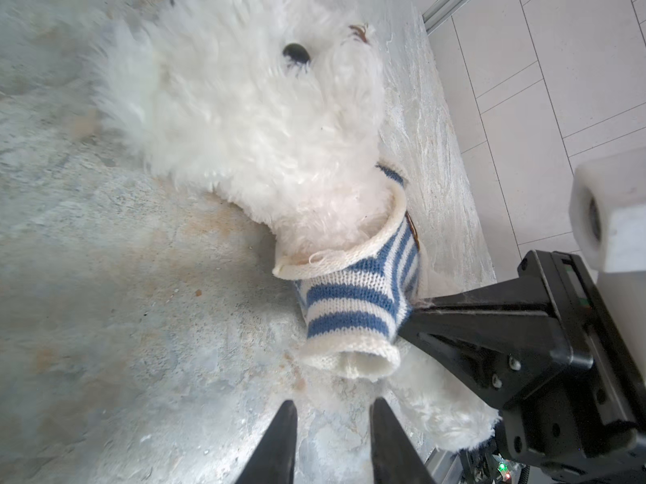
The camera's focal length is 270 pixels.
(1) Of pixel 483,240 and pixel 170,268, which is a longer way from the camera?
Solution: pixel 483,240
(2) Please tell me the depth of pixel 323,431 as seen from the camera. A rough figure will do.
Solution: 20 centimetres
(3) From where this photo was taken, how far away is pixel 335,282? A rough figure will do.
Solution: 14 centimetres
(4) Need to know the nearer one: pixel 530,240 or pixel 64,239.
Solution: pixel 64,239
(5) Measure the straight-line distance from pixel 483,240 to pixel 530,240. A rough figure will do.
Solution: 11 centimetres
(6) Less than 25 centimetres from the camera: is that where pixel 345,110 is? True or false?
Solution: true
